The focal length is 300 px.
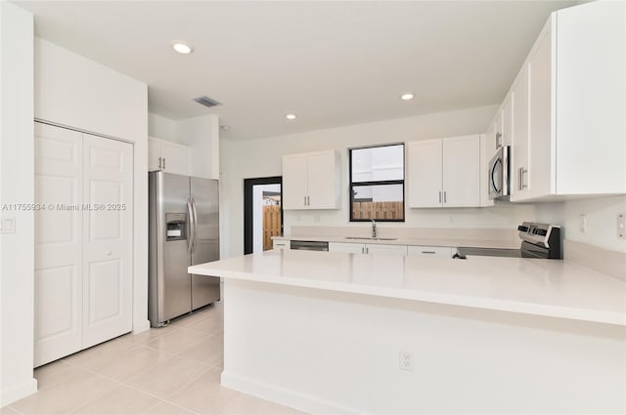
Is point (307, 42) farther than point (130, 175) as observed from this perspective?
No

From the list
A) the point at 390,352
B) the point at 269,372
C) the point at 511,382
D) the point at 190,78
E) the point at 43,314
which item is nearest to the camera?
the point at 511,382

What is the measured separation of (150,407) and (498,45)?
3.60m

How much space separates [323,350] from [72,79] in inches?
115

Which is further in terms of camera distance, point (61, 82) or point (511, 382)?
point (61, 82)

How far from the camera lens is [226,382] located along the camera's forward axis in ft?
6.91

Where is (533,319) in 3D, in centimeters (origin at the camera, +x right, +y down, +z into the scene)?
(99, 50, 135)

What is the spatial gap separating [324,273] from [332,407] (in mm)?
832

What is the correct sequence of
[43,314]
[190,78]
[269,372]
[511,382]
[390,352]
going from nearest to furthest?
[511,382]
[390,352]
[269,372]
[43,314]
[190,78]

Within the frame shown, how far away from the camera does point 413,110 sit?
13.0 ft

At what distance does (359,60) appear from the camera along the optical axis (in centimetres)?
263

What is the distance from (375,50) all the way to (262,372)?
2578 millimetres

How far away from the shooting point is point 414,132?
4.20 metres

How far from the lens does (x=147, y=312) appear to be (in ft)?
10.5

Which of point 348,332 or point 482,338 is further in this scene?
point 348,332

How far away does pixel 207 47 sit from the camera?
2.42 m

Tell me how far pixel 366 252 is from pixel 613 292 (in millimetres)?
2703

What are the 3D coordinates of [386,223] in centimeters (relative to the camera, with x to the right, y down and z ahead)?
(108, 23, 440)

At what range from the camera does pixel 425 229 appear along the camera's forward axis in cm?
413

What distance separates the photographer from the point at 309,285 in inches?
58.3

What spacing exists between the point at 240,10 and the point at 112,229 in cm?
225

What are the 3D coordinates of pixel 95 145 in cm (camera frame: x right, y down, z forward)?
(-196, -56, 270)

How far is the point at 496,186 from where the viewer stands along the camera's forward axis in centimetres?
249
